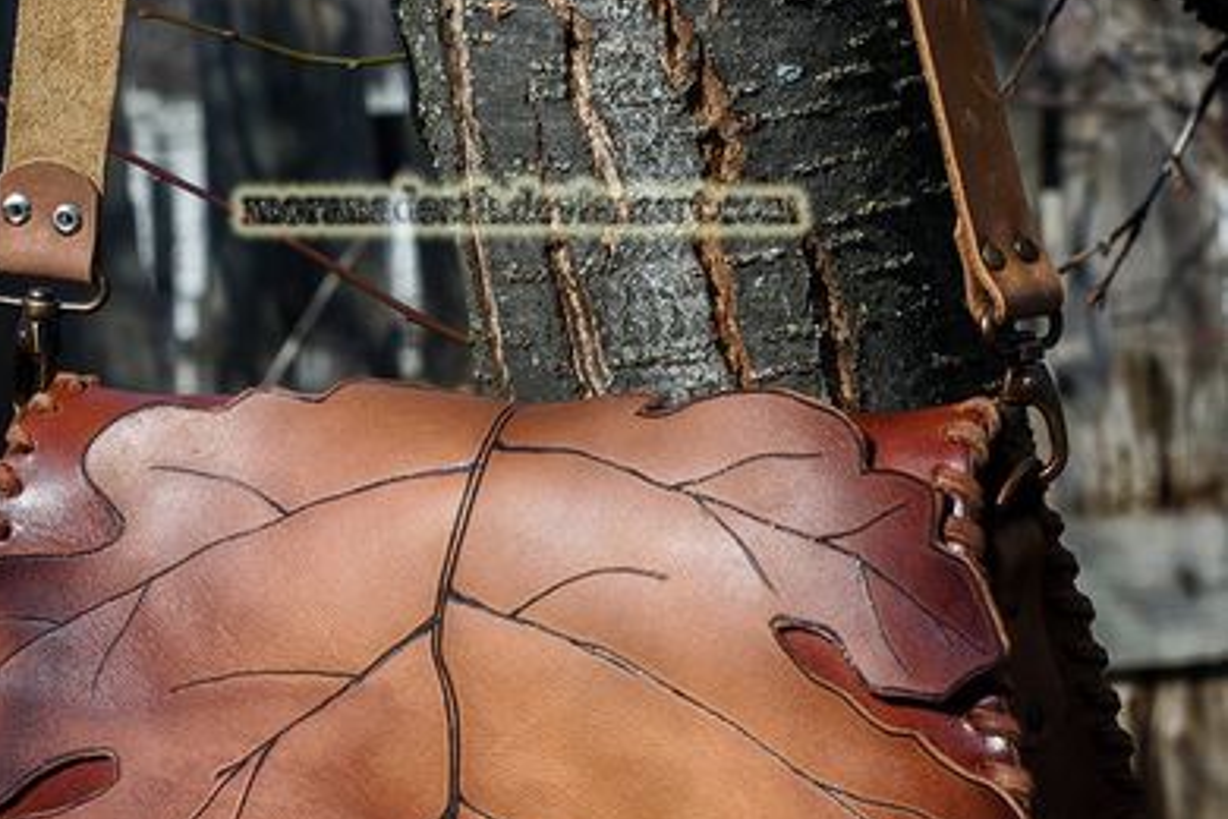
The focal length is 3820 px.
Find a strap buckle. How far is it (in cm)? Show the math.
Location: (1031, 398)
Opposite edges: (1021, 322), (1043, 489)
Span in pixels = √((1043 - 1021)² + (489 - 322)²) = 168 px
Real span ≈ 3.8 cm
Distance from the camera = focal length × real span / span in pixels = 3820 × 3.8 / 168 = 86.4 cm
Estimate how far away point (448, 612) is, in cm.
85.6
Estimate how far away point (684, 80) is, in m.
0.904
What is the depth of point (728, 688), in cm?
83.5
